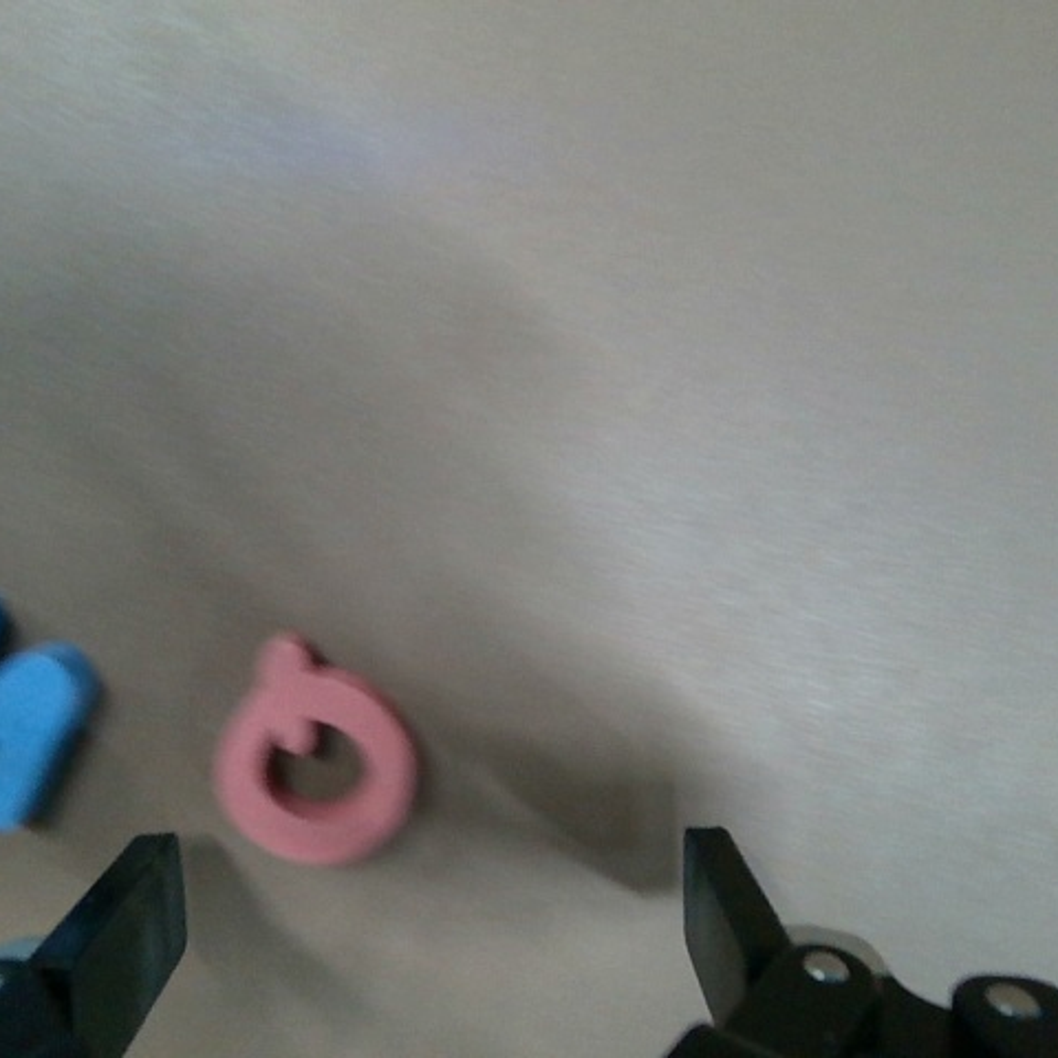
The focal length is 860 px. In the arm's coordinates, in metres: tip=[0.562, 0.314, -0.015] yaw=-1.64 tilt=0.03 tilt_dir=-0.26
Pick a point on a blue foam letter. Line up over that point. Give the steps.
Blue foam letter: pixel (5, 721)
Where the gripper would land: (435, 842)
Error right in the picture: about -0.072 m
Error up in the picture: about 0.030 m
Picture right, in the arm's axes = (cos(yaw), sin(yaw)) = (cos(-1.64), sin(-1.64)) = (-0.069, -0.998)
Picture up, in the arm's axes = (-sin(yaw), cos(yaw)) = (0.998, -0.069)
Move = error right * picture right + error up * picture up = -0.072 * (-0.069, -0.998) + 0.030 * (0.998, -0.069) = (0.035, 0.070) m
New position = tip + move = (0.562, 0.314) + (0.035, 0.070) = (0.597, 0.384) m
Length of the move = sqrt(0.035^2 + 0.070^2) = 0.078 m
Lined up to begin with (within 0.02 m)? 0.078 >= 0.02, so no
